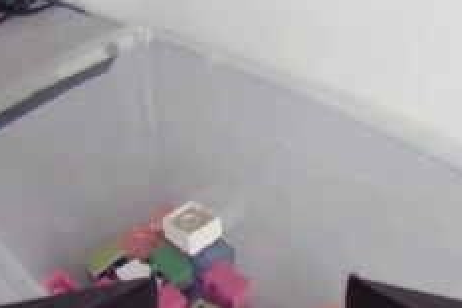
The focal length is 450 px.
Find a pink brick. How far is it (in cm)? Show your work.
Pixel: (229, 289)
Edge pixels: (205, 275), (251, 298)
Span in the image = √((251 − 205)² + (298 − 275)²) = 51 px
Actual span ≈ 3.7 cm
Distance = focal length × actual span ÷ span in the image = 450 × 3.7 ÷ 51 = 32.6 cm
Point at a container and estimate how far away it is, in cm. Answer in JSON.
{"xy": [149, 122], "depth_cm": 32.9}
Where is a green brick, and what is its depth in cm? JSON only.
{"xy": [167, 263], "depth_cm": 32.2}
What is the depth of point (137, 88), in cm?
31.1
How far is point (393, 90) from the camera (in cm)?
49.6
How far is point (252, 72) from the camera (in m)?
0.258
